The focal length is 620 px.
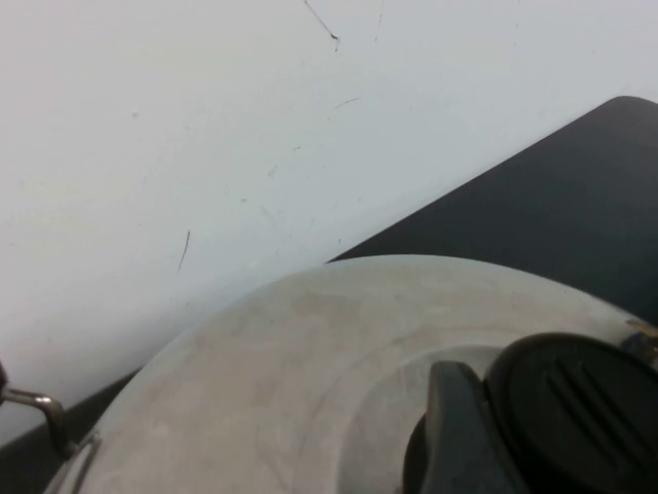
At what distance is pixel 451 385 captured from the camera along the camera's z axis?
0.328 ft

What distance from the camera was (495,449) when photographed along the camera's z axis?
8.1cm

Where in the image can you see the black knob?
(576, 407)

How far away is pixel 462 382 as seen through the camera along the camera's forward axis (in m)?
0.101
